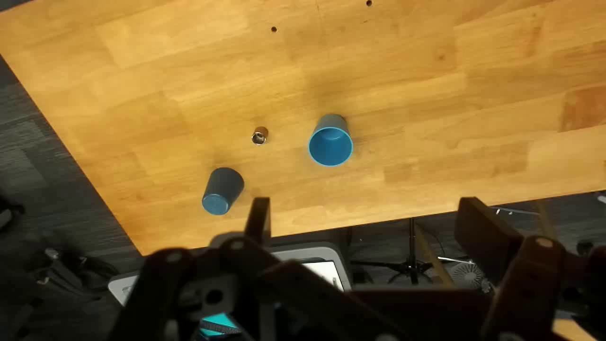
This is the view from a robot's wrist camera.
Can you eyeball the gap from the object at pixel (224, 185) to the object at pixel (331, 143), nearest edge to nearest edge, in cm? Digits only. 18.6
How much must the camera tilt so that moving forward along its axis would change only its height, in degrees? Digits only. 33
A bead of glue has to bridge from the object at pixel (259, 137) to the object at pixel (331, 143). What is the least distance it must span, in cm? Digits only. 7.9
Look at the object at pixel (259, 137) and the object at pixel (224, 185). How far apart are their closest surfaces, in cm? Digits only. 12.3
